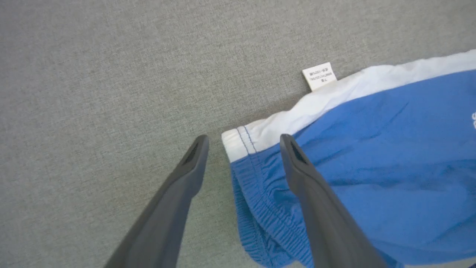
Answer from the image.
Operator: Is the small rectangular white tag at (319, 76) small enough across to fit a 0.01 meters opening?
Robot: No
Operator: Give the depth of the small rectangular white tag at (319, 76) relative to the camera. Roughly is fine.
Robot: 15 centimeters
